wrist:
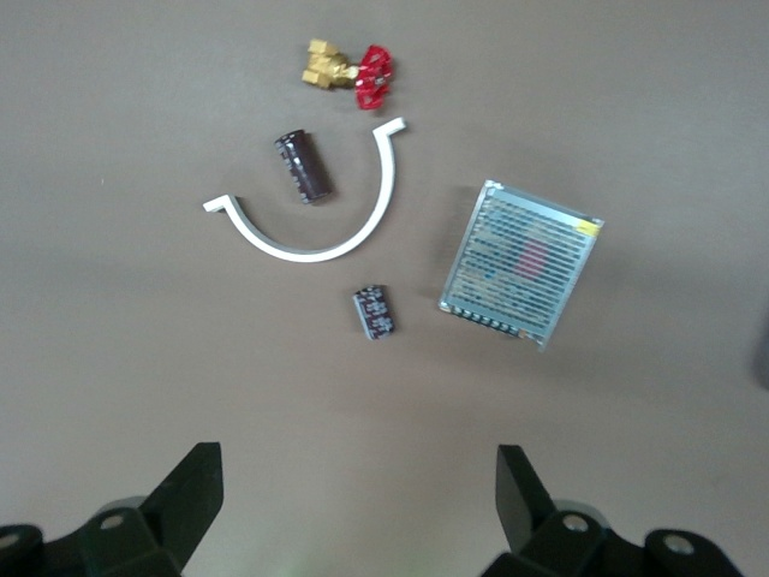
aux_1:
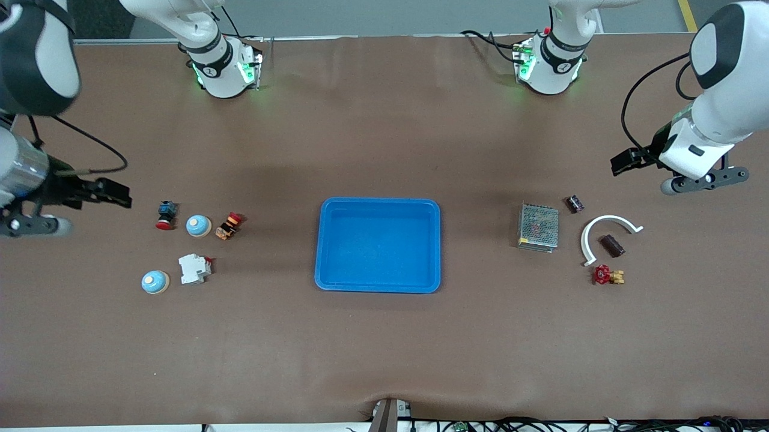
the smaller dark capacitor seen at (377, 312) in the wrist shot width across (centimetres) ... 3.1
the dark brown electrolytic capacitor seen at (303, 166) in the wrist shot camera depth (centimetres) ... 41.3
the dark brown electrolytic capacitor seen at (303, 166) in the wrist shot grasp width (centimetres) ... 2.9
